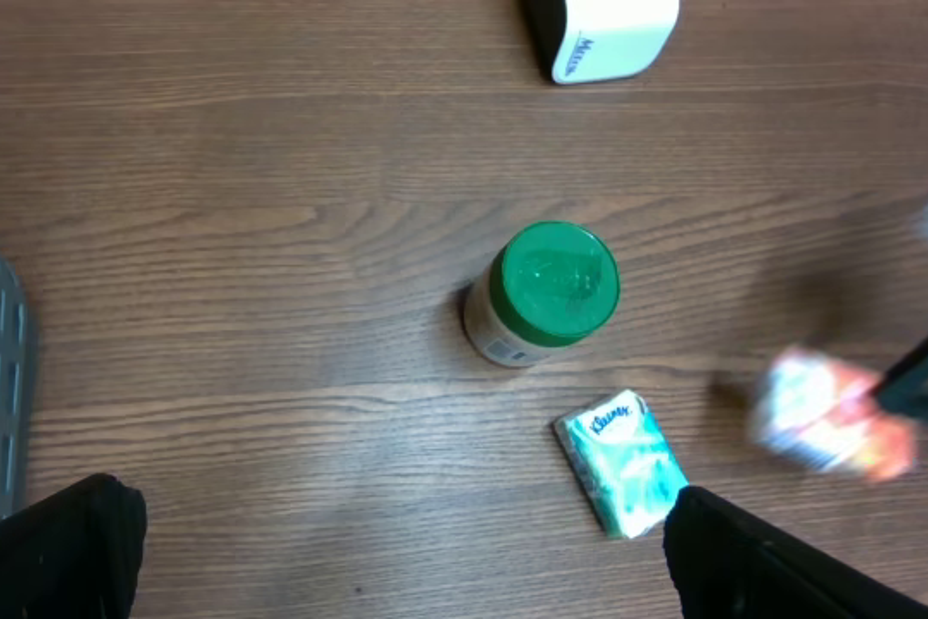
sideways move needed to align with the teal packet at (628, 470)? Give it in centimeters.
It comes to 13.2 centimeters right.
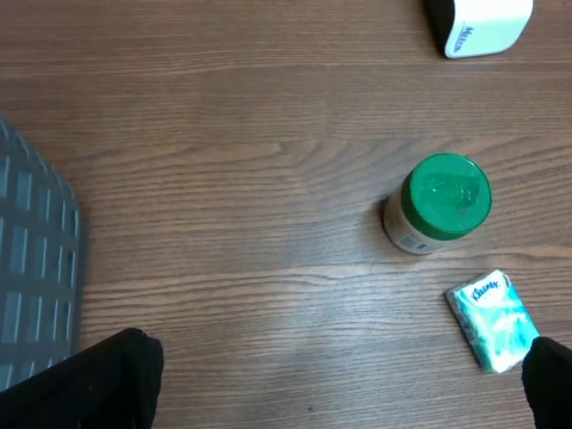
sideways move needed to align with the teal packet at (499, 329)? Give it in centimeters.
It comes to 13.4 centimeters right.
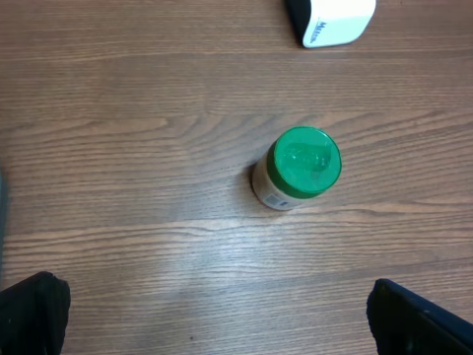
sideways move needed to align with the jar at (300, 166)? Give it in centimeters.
It comes to 7.5 centimeters right.
